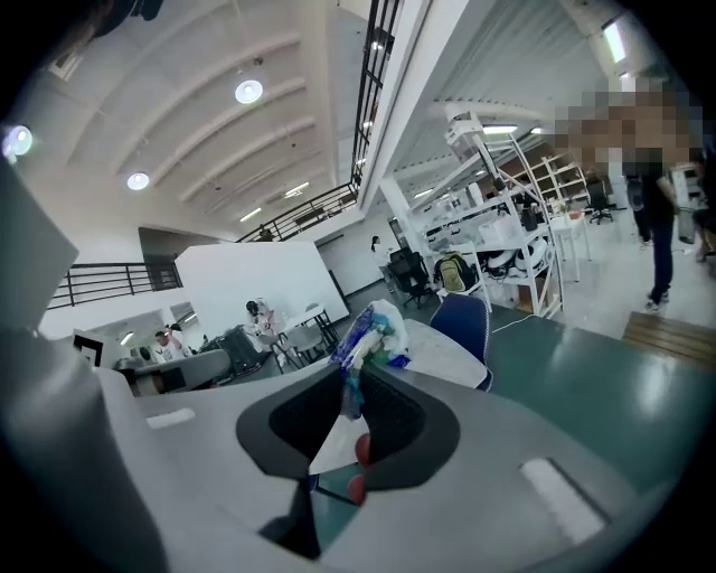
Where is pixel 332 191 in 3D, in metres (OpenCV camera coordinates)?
(-0.724, -2.828, 5.070)

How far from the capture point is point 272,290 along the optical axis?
3.691 m

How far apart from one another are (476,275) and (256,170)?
281.34 inches

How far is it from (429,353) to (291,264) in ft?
11.931

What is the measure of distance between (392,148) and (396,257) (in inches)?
60.70

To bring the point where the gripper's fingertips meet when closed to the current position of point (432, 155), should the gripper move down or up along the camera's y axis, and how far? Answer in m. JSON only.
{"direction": "up", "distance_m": 2.712}

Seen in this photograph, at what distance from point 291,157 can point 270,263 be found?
14.738 ft

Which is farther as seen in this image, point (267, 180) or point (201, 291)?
point (267, 180)

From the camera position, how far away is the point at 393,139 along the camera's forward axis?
1.792m

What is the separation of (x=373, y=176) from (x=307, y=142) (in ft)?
13.154

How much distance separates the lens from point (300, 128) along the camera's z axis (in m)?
4.175

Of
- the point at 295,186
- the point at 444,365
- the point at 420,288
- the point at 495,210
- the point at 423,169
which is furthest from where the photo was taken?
the point at 295,186

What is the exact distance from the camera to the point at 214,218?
5.787 meters

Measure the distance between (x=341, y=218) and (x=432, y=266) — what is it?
3.237 m

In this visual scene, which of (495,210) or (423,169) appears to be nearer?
(495,210)

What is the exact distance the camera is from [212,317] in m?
3.572

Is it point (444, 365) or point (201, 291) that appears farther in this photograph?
point (201, 291)

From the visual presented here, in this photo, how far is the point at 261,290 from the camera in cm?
365.9

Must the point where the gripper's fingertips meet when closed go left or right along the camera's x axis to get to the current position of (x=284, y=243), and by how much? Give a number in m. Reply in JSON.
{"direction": "left", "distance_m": 1.608}

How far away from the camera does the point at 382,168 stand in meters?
2.516

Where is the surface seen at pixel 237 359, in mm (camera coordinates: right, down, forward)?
(-2555, 1740, 3049)

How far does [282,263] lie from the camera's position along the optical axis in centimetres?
368.7

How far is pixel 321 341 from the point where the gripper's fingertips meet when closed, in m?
2.350

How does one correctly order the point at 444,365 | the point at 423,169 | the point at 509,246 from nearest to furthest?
the point at 444,365, the point at 509,246, the point at 423,169

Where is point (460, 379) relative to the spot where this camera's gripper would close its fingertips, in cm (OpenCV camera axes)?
(30.8, 23.5, 29.3)

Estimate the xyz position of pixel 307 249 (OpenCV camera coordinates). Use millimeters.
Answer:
(-1097, -701, 3737)

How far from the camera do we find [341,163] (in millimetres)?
6394
